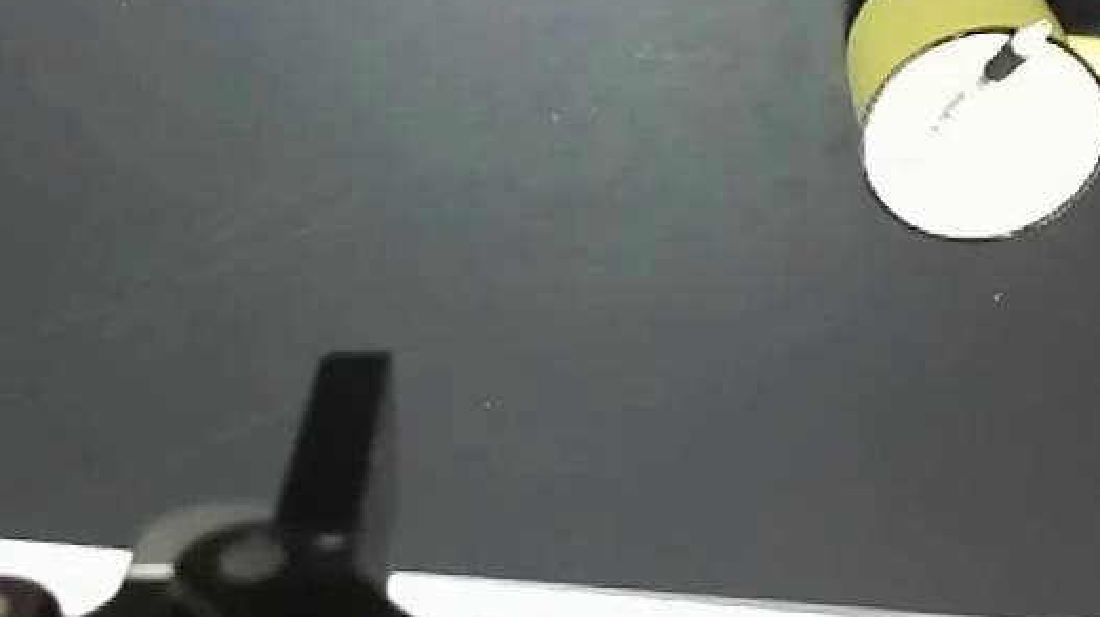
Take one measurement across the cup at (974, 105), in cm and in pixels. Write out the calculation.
True span ≈ 11.2 cm
Edge pixels: (851, 28), (1090, 178)
Apparent span = √((1090 - 851)² + (178 - 28)²) = 282 px
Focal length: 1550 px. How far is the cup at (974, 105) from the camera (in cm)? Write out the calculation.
Depth = focal length × true span / apparent span = 1550 × 11.2 / 282 = 61.6 cm
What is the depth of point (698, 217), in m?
0.73
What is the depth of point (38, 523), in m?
0.86
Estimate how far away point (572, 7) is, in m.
0.67
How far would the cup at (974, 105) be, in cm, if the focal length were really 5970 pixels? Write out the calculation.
Depth = focal length × true span / apparent span = 5970 × 11.2 / 282 = 237.1 cm
